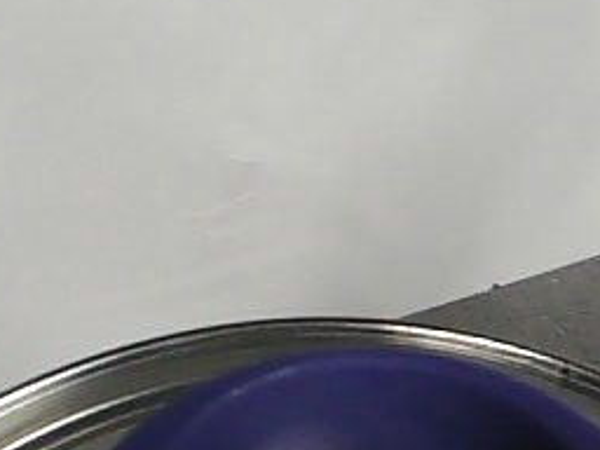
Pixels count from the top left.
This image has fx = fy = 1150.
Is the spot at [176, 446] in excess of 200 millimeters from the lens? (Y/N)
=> N
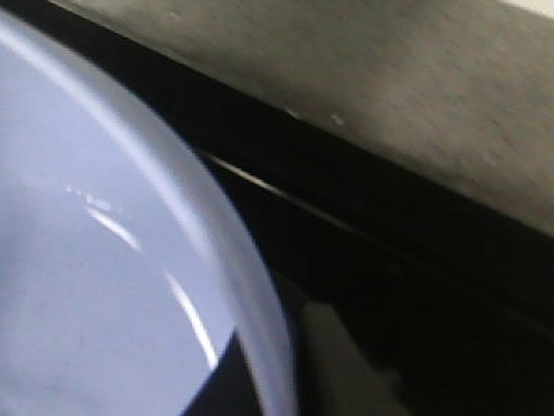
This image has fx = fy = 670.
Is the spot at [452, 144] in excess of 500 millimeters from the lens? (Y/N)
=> N
